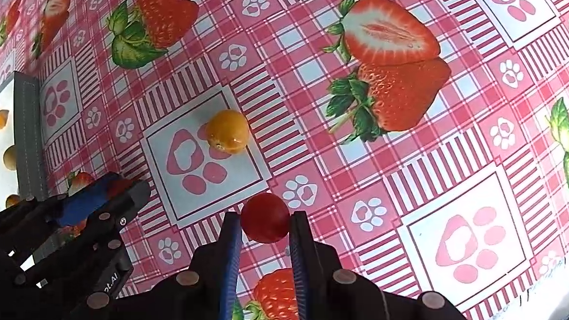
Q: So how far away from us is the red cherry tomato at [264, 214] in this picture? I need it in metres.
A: 0.117 metres
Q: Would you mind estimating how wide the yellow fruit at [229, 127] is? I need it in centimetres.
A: 2.6 centimetres
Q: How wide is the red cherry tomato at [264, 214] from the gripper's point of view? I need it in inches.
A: 0.8 inches
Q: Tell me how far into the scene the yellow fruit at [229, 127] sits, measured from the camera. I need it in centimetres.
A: 16.1 centimetres
